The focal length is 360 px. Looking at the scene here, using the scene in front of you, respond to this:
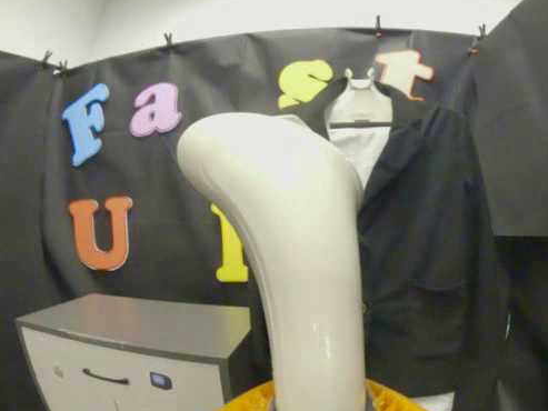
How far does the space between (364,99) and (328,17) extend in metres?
0.74

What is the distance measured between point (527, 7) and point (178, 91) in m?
1.16

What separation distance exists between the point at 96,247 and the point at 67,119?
0.62 m

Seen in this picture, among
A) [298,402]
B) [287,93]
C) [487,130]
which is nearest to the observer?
[298,402]

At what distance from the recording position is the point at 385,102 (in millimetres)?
651

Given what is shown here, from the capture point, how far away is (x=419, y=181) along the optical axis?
0.58 meters

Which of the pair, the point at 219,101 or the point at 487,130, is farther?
the point at 219,101

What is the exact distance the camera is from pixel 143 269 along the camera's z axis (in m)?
1.17

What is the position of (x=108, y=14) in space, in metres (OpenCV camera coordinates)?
(-0.858, -1.091, 1.368)

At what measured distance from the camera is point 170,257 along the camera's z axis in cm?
115.2

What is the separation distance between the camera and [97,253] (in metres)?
1.19

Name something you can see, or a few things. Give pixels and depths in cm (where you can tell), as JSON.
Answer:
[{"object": "dark jacket", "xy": [425, 268], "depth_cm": 55.6}, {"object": "grey office-type cabinet", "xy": [130, 368], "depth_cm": 54.7}, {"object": "steamer handle", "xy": [304, 279]}, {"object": "hanger", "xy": [360, 106]}]

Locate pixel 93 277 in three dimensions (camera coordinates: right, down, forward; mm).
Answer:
(-685, 282, 1194)

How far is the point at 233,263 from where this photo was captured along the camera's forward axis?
111.2cm

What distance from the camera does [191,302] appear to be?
3.724 feet

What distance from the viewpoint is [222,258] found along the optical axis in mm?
1123

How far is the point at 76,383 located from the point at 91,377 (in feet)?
0.22

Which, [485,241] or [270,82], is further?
[270,82]
